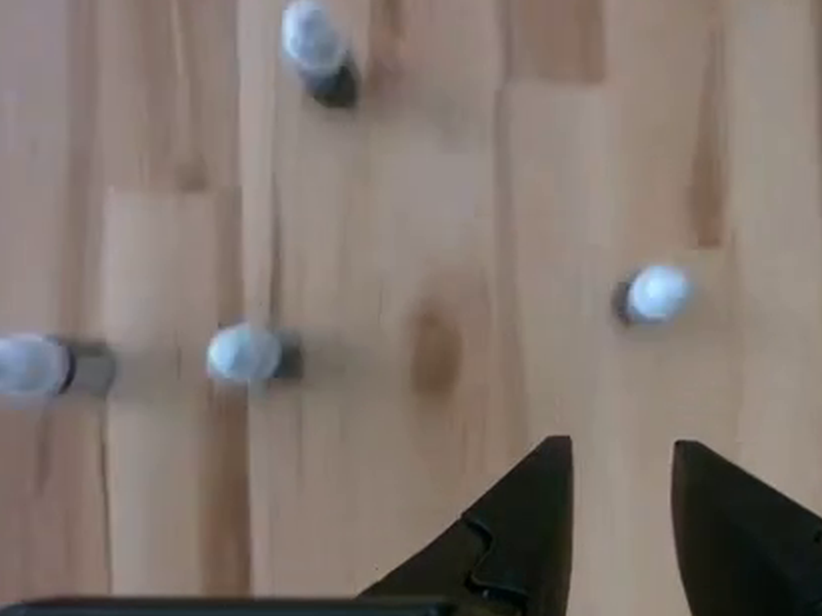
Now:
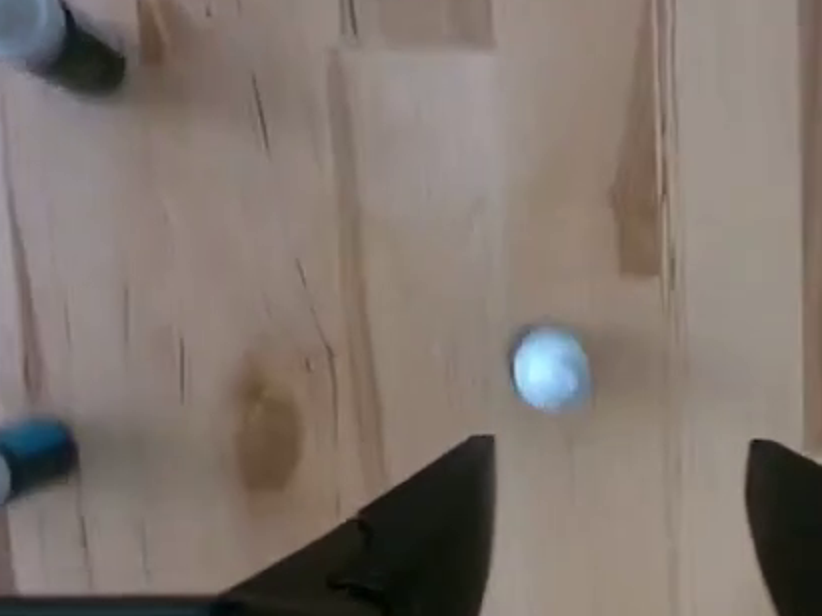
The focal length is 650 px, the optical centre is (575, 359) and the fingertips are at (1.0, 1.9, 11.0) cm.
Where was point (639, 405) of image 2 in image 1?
[707, 343]
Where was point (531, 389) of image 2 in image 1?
[629, 326]
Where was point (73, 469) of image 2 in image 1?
[298, 373]
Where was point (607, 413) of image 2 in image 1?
[684, 348]
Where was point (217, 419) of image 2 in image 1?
[402, 338]
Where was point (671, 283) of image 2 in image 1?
[732, 254]
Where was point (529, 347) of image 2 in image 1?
[628, 293]
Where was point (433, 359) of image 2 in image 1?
[559, 300]
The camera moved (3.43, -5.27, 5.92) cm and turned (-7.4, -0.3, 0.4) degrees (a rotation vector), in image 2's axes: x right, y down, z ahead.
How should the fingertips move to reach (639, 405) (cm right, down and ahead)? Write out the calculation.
Match in image 1: (707, 343)
Lens distortion: small
Corrected for the turn = (707, 343) rotated by (7.4, 0.3, -0.4) degrees = (712, 257)
Parallax in y = 257 - 405 = -148 px
Pixels from centre = 257 - 359 = -102 px
Depth = (focal length * move down - pixels from centre * move ahead) / parallax = (650 * (-5.27) - (-102) * 5.92) / (-148) = (-3425.5 - (-603.84)) / (-148) = -2821.66 / (-148) = 19.1 cm
Right of the camera = (x - centre x) * depth / focal length = (639 - 575) * 19.1 / 650 = 1.9 cm
Down from the camera = (y - centre y) * depth / focal length = (405 - 359) * 19.1 / 650 = 1.4 cm
Offset = (right, down, depth) - fingertips = (1.9, 1.4, 19.1) - (1.0, 1.9, 11.0) = (0.9, -0.5, 8.1) cm
Between the fingers? no
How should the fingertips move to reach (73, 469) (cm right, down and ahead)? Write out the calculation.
Match in image 1: (298, 373)
Lens distortion: small
Corrected for the turn = (298, 373) rotated by (7.4, 0.3, -0.4) degrees = (300, 291)
Parallax in x = 300 - 73 = 227 px
Pixels from centre = 300 - 575 = -275 px
Depth = (focal length * move right - pixels from centre * move ahead) / parallax = (650 * 3.43 - (-275) * 5.92) / 227 = (2229.5 - (-1628)) / 227 = 3857.5 / 227 = 17.0 cm
Right of the camera: about -13.3 cm
Down from the camera: about 2.9 cm
Offset = (right, down, depth) - fingertips = (-13.3, 2.9, 17.0) - (1.0, 1.9, 11.0) = (-14.3, 1.0, 6.0) cm
Between the fingers? no
